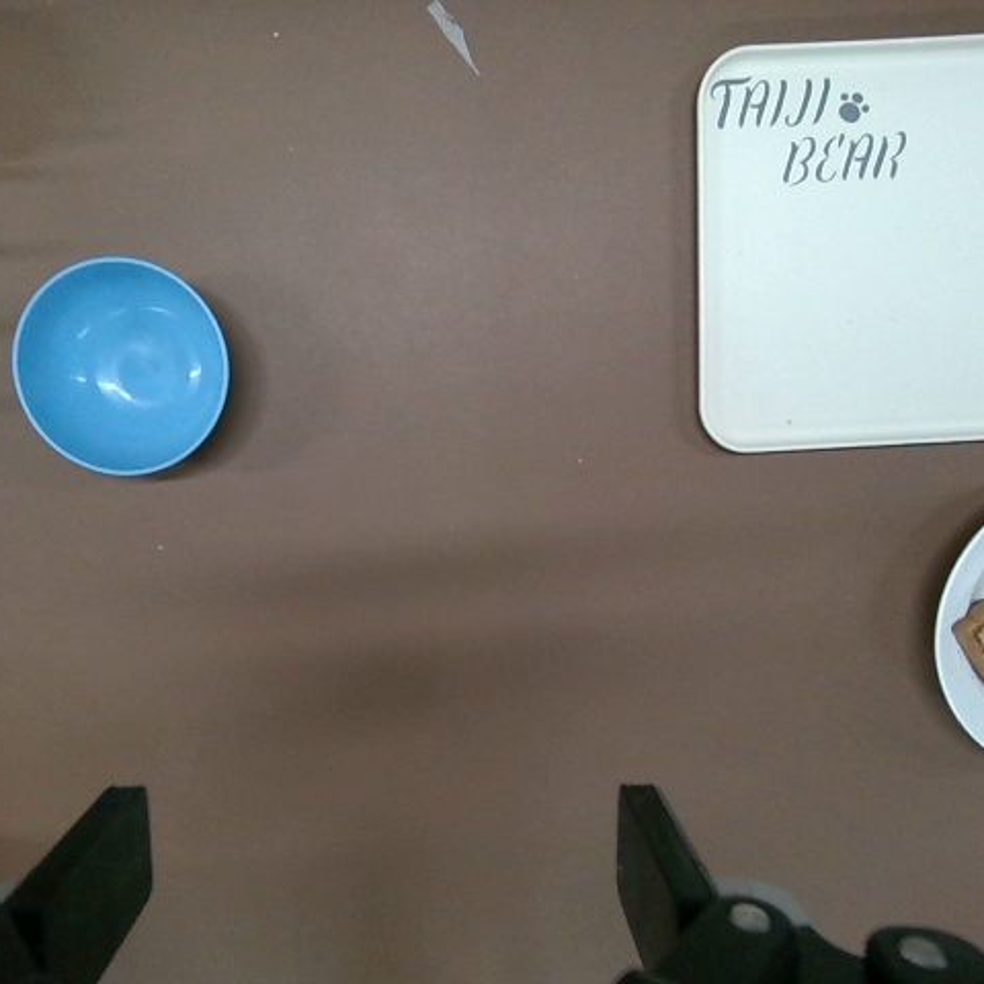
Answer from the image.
the blue bowl seen at column 117, row 349 L/R of the gripper: Left
Tool tip up/down in camera frame to the blue bowl seen at column 117, row 349: Up
the blue bowl seen at column 117, row 349 ahead of fingertips along the approach axis: 37.5 cm
